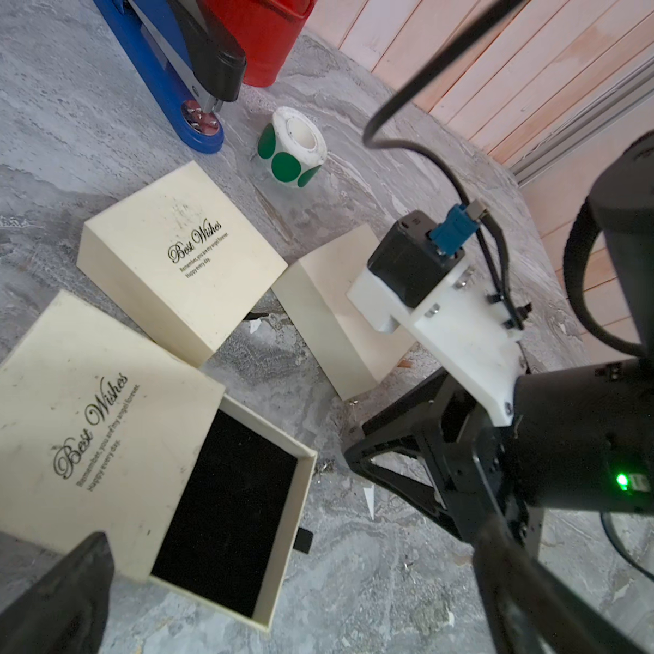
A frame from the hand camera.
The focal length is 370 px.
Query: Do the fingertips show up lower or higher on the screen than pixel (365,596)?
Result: The fingertips are higher in the photo.
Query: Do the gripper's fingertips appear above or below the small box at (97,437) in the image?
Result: The gripper's fingertips appear below the small box at (97,437) in the image.
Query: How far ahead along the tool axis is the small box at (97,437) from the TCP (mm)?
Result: Still 42 millimetres.
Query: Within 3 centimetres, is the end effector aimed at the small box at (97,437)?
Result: No.
